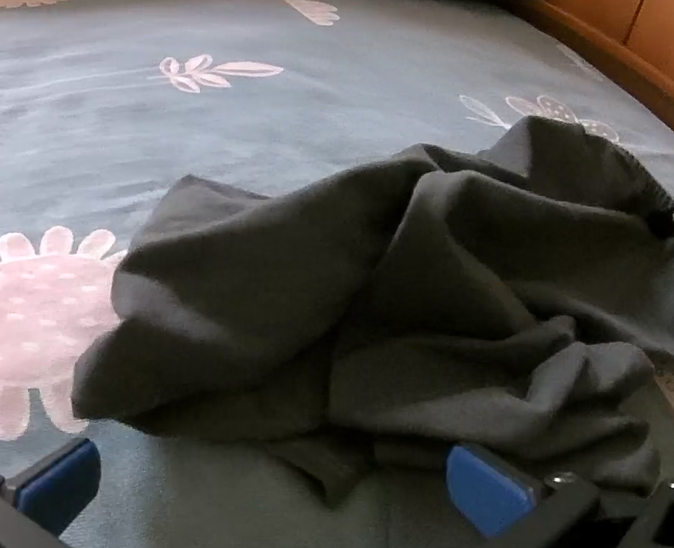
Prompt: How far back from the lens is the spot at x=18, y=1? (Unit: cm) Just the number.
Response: 56.0

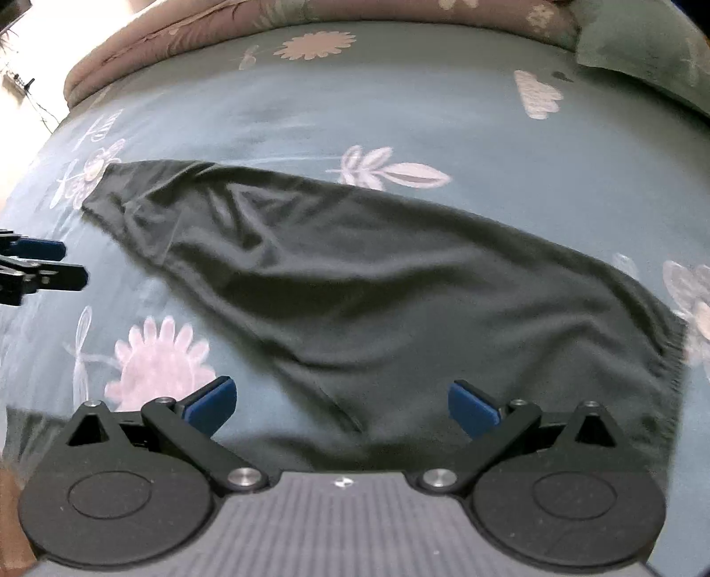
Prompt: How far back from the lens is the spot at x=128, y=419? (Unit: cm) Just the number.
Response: 7.6

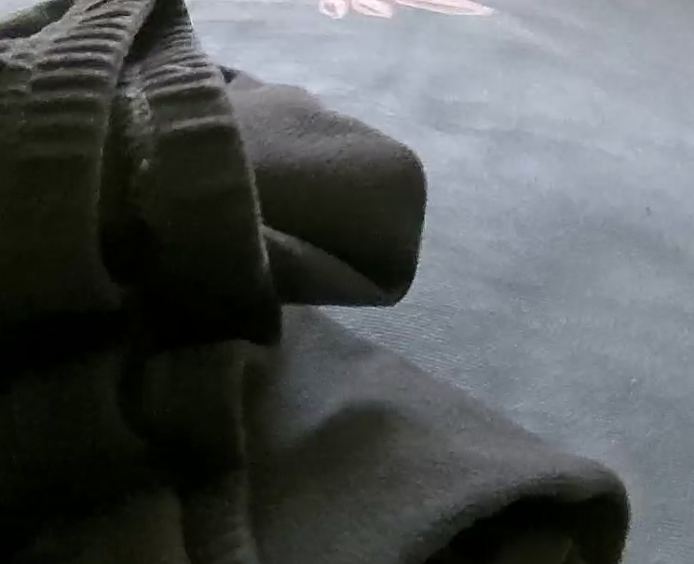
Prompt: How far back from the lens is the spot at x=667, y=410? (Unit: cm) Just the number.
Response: 20.0

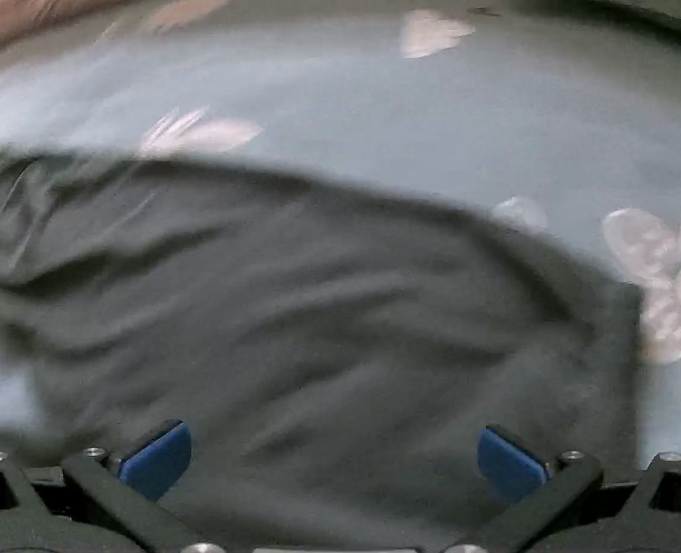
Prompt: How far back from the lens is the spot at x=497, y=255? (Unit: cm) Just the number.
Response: 23.4

